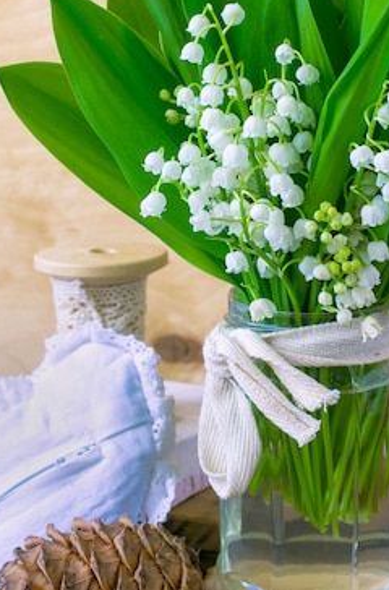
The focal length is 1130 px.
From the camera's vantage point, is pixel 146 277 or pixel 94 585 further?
pixel 146 277

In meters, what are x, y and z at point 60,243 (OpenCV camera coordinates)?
(-0.12, -0.05, 1.02)

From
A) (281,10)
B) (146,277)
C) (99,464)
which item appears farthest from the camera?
(146,277)

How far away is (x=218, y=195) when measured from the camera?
537 mm

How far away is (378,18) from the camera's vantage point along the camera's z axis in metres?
0.47

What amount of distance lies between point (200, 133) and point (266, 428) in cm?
16

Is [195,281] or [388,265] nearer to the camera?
[388,265]

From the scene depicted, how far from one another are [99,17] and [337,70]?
0.40 feet

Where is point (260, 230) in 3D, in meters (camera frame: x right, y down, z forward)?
(0.03, -0.03, 0.54)

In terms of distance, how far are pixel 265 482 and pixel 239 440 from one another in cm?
4

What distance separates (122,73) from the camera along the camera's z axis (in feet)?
1.80

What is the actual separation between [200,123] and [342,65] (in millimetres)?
95

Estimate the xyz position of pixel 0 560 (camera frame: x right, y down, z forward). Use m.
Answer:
(-0.11, 0.16, 0.67)

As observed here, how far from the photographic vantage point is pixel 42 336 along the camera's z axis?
3.43 ft

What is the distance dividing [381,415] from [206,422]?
0.30ft

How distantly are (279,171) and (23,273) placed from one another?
22.2 inches

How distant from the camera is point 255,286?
0.57 metres

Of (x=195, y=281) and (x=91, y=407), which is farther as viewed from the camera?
(x=195, y=281)

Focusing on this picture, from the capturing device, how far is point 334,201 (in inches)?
20.9

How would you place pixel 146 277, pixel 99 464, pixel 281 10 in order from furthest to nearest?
1. pixel 146 277
2. pixel 99 464
3. pixel 281 10

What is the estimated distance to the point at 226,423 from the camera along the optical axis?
58 cm

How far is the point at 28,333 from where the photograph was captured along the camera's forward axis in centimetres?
105

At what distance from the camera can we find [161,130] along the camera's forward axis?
1.84ft
